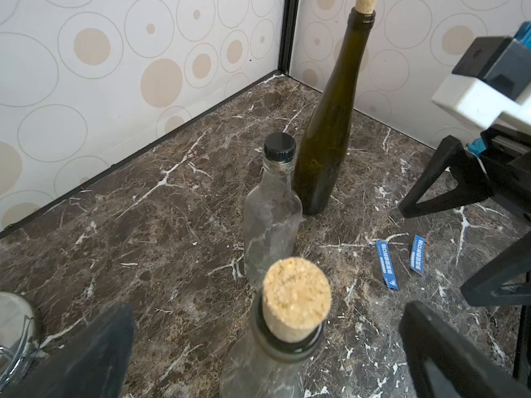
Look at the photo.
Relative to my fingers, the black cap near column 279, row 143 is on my right.
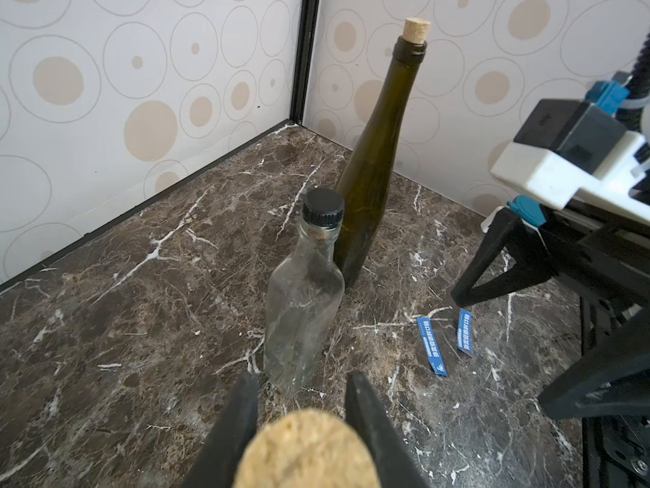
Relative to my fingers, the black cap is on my right.
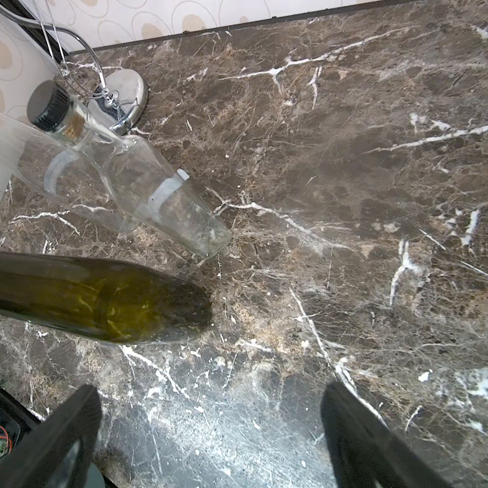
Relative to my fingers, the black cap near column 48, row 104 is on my left.
